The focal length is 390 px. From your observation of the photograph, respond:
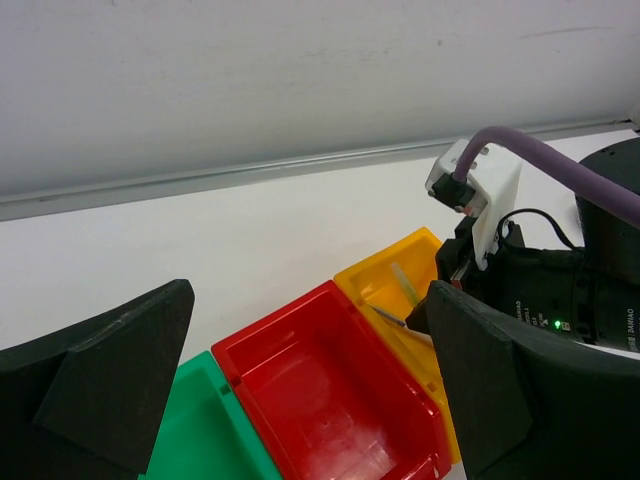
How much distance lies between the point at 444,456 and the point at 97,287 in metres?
0.365

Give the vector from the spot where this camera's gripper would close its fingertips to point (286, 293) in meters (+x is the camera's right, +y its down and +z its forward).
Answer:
(-0.033, 0.036, 0.274)

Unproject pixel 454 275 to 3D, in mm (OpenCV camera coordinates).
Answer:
(87, 20, 257)

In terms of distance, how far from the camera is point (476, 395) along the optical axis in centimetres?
10.3

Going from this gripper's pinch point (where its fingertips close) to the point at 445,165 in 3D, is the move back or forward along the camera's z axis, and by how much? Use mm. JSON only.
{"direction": "forward", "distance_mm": 84}

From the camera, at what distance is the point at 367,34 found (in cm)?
46.9

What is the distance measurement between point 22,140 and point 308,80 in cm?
34.9

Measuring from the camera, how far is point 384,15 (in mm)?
456

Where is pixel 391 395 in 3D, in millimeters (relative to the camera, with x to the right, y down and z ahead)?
(57, 124, 321)

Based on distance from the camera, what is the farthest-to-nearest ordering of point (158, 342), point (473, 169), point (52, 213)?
point (52, 213)
point (473, 169)
point (158, 342)

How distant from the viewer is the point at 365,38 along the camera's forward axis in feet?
1.551

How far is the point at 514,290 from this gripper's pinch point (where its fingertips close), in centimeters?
16.4

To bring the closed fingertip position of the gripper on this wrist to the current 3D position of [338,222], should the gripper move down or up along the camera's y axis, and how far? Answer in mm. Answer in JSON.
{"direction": "up", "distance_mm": 45}

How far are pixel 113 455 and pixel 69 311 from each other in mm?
353

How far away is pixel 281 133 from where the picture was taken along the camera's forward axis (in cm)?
55.1

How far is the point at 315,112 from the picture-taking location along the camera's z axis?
539mm

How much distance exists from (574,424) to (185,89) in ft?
1.628

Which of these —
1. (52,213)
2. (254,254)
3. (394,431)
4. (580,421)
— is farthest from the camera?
(52,213)

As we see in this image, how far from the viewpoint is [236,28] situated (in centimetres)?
42.3

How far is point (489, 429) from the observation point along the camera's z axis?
0.096 metres

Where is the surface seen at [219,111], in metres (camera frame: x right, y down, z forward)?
(-0.131, -0.170, 0.497)

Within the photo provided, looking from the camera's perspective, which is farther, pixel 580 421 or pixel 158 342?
pixel 158 342

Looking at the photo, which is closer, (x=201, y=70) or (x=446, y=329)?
(x=446, y=329)

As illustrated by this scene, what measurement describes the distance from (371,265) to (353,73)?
0.278 meters

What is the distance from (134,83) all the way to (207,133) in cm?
10.5

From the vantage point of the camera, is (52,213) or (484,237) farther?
(52,213)

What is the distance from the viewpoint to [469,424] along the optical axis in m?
0.108
